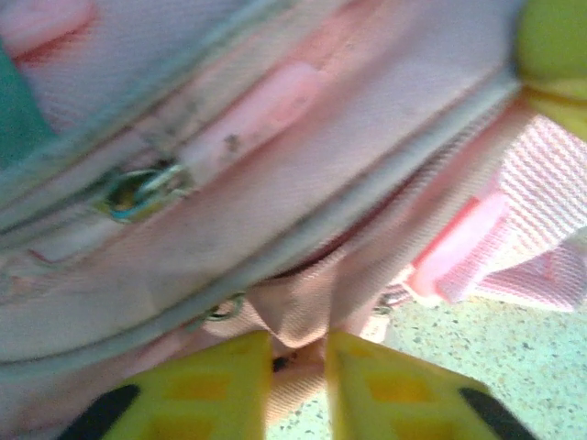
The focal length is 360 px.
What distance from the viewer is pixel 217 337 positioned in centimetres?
8.6

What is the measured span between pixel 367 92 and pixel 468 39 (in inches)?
0.78

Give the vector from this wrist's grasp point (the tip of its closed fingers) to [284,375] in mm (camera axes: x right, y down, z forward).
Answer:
(-4, 7, 1)

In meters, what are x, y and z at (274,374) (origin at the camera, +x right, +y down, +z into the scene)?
(-0.005, 0.041, 0.094)

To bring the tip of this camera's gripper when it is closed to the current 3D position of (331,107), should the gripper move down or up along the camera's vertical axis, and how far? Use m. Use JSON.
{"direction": "up", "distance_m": 0.054}

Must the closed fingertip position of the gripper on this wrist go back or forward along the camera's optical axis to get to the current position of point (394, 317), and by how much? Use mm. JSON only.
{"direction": "forward", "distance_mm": 124}

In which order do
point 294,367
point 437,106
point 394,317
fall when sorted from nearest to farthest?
1. point 437,106
2. point 294,367
3. point 394,317

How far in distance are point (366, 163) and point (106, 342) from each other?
0.066 m

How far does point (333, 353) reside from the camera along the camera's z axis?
3.10 inches

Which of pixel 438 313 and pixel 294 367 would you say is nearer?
pixel 294 367

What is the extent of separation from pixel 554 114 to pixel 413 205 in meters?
0.029

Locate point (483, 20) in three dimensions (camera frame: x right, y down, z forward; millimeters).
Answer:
(33, -35, 62)

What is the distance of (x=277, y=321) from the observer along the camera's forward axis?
82mm

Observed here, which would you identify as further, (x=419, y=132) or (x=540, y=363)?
(x=540, y=363)

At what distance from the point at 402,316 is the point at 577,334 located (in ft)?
0.390

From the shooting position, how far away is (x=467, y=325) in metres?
0.221

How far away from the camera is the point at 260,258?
0.071 meters

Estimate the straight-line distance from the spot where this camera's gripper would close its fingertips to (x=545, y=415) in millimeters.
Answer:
217

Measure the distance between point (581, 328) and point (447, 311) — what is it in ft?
0.306

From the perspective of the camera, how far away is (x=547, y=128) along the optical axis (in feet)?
0.248

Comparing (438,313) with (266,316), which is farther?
(438,313)

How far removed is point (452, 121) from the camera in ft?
0.211

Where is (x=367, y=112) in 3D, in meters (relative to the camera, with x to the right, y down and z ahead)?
(0.013, -0.019, 0.063)

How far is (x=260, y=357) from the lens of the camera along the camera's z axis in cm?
7.6

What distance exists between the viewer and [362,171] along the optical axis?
6.6 cm

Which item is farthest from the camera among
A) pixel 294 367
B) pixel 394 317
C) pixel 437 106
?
pixel 394 317

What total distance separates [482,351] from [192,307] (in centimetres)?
21.2
